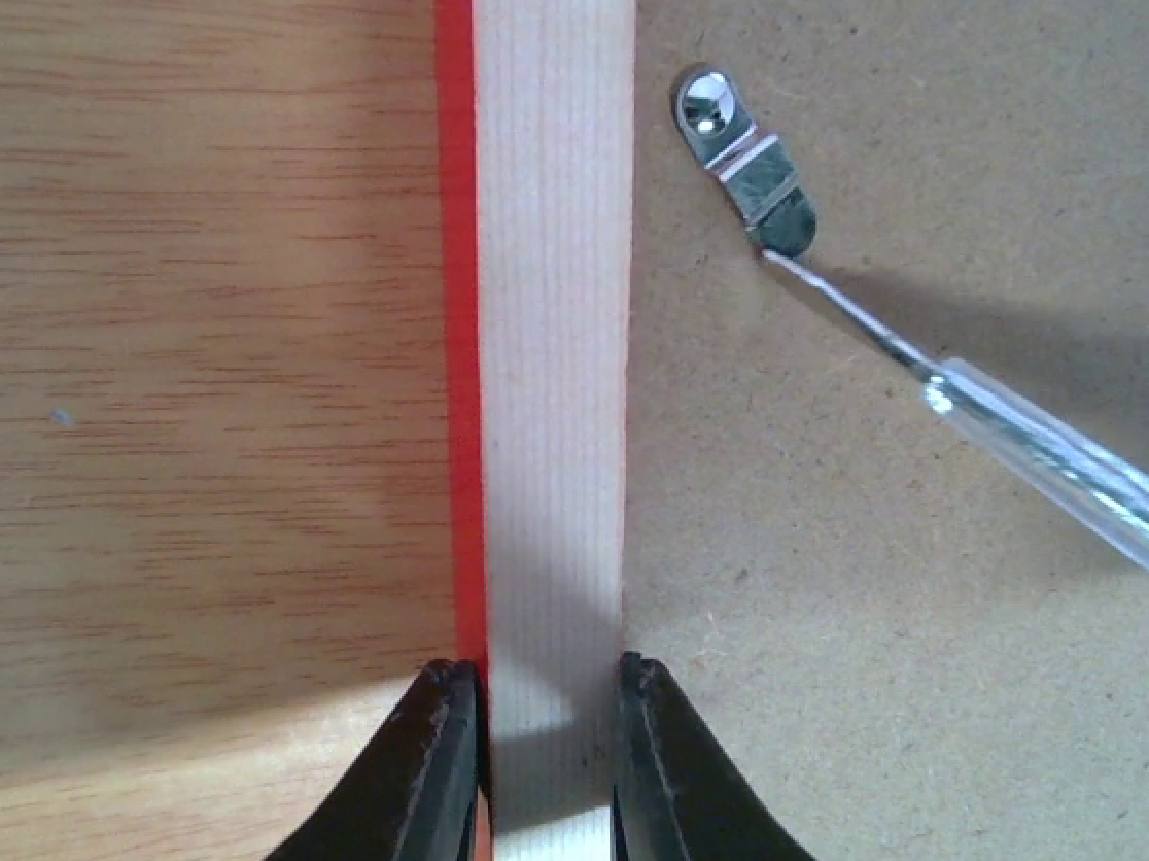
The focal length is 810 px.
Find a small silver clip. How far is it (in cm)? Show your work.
Pixel: (748, 161)
Endpoints: (687, 73), (804, 248)
Span in the image = √((804 − 687)² + (248 − 73)²) = 211 px
Physical span ≈ 2.5 cm
Distance = focal length × physical span ÷ span in the image = 810 × 2.5 ÷ 211 = 9.6 cm
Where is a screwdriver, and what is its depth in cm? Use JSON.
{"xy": [1129, 507], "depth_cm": 8.4}
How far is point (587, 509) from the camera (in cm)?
8.5
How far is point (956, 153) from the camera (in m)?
0.099
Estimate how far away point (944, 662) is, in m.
0.118
